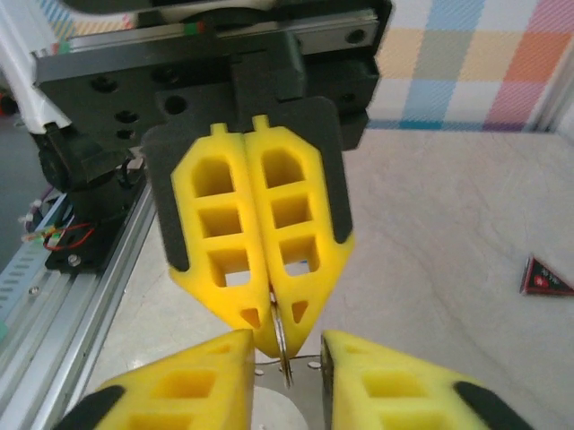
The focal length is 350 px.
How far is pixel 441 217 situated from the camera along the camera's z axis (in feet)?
1.62

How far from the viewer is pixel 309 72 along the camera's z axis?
0.396 ft

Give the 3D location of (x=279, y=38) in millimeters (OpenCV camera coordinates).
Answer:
(-1, -51, 100)

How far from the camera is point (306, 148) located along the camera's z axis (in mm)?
93

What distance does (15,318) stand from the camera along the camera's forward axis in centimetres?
36.5

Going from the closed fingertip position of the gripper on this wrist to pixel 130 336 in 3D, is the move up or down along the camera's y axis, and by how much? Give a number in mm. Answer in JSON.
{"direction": "down", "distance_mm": 87}

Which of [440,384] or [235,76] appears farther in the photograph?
[235,76]

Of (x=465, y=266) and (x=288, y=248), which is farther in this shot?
(x=465, y=266)

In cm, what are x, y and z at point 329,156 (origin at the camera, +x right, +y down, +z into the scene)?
(1.2, -1.6, 9.4)

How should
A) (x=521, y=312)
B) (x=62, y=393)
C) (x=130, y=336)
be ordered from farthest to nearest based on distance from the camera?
(x=521, y=312) > (x=130, y=336) > (x=62, y=393)

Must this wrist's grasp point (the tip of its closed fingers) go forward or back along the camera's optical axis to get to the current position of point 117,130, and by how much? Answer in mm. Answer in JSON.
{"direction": "forward", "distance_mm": 20}

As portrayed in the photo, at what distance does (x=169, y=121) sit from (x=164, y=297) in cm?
32.8

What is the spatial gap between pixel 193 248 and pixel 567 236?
0.55m

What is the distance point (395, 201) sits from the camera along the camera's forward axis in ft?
1.69

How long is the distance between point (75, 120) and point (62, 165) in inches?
12.70

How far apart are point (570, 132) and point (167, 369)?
2.756 feet

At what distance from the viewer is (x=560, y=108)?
0.68 metres

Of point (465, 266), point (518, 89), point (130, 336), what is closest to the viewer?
point (130, 336)

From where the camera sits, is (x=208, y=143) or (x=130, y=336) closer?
(x=208, y=143)

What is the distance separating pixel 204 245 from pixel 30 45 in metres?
0.36

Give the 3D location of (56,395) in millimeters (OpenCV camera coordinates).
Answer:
(-202, 160, 311)

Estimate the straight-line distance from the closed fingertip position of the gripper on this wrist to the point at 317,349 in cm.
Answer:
27.5

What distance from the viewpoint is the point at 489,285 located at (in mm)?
407

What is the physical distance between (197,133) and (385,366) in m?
0.07

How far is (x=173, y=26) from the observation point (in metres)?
0.10

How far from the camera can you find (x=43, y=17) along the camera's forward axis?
0.34m

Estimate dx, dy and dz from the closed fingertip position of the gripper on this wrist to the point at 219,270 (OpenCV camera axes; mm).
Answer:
(-19, -20, 6)
